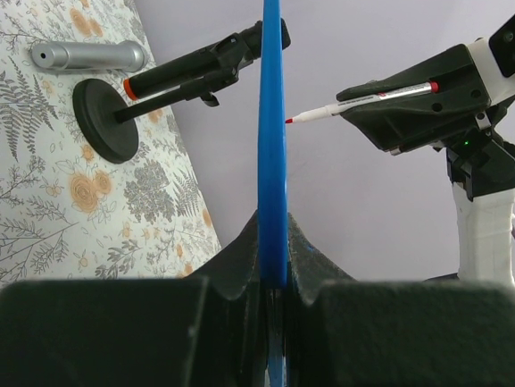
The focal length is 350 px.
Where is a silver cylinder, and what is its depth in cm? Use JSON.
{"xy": [54, 55], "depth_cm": 36.5}
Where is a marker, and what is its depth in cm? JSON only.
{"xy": [330, 110], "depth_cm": 28.3}
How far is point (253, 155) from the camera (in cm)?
78.5
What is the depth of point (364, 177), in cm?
78.1
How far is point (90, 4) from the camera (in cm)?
53.1
